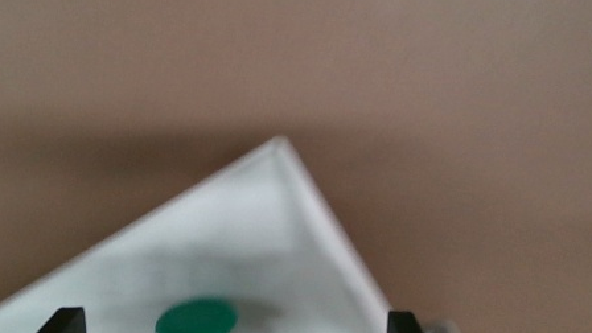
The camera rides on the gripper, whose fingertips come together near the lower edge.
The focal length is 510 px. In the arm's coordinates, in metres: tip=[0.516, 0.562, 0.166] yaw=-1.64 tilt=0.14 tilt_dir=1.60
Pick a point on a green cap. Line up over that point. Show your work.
Green cap: at (194, 327)
Where the gripper would land: (276, 236)
Gap right in the picture ≈ -0.037 m
Gap up in the picture ≈ -0.039 m
Picture right, in the arm's axes = (cos(yaw), sin(yaw)) = (cos(-1.64), sin(-1.64)) = (-0.069, -0.998)
Picture up, in the arm's axes = (-sin(yaw), cos(yaw)) = (0.998, -0.069)
Move = gap right * picture right + gap up * picture up = -0.037 * (-0.069, -0.998) + (-0.039) * (0.998, -0.069) = (-0.036, 0.040) m
New position = tip + move = (0.516, 0.562) + (-0.036, 0.040) = (0.480, 0.602) m
Distance to move = sqrt((-0.036)^2 + 0.040^2) = 0.054 m
Lined up before the move (within 0.02 m)? 0.054 >= 0.02, so no
